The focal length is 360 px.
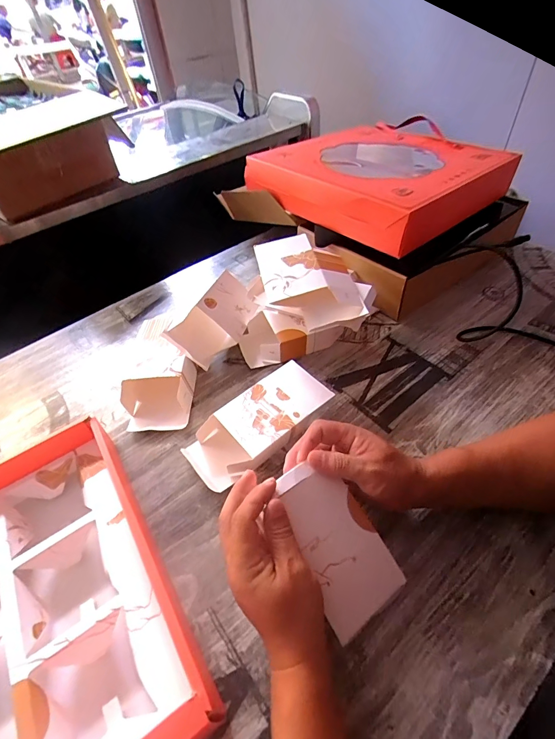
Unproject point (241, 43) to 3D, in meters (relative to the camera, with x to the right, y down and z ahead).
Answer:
(-0.170, -1.543, 1.722)

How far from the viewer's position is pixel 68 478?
45.6 centimetres

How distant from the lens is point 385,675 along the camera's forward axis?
1.055 ft

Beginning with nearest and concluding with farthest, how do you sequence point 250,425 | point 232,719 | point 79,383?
point 232,719
point 250,425
point 79,383

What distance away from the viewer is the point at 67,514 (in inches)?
17.70

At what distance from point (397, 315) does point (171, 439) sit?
41.8cm

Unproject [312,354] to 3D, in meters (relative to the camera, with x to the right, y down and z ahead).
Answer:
(0.056, -0.025, 0.589)

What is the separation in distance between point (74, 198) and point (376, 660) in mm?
1136

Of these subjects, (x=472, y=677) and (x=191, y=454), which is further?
(x=191, y=454)

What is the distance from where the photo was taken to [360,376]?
1.800ft

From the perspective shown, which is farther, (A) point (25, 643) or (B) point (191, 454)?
(B) point (191, 454)

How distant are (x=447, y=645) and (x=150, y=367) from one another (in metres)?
0.46

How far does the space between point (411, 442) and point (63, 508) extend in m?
0.44

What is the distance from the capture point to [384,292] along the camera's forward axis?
599 mm

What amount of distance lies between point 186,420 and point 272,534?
252 mm

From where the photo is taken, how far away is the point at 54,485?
1.480 ft

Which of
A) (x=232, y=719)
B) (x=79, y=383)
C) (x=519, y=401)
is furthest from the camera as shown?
(x=79, y=383)

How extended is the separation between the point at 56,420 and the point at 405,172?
77.0 centimetres

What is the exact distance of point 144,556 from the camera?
35.2 centimetres

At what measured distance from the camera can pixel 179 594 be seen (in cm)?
37.6

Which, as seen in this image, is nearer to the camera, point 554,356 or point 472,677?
point 472,677

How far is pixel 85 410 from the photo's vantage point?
556 mm

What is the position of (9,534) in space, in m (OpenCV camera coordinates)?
(-0.294, 0.181, 0.400)
